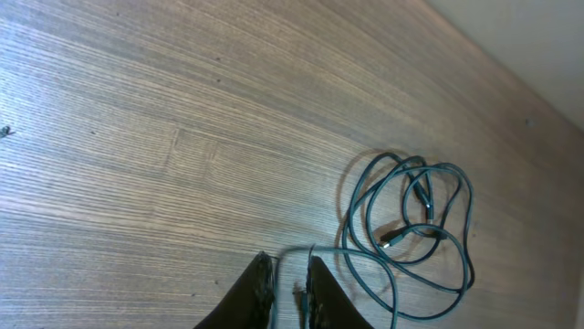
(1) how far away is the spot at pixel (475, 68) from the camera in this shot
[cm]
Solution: roughly 48.1 cm
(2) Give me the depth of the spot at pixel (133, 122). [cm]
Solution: roughly 25.4 cm
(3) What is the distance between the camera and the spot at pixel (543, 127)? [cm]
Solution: roughly 59.1 cm
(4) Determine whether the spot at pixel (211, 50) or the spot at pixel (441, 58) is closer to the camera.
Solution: the spot at pixel (211, 50)
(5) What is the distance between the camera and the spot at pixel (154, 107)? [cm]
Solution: roughly 26.1 cm
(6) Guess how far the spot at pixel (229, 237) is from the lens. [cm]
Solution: roughly 29.6 cm
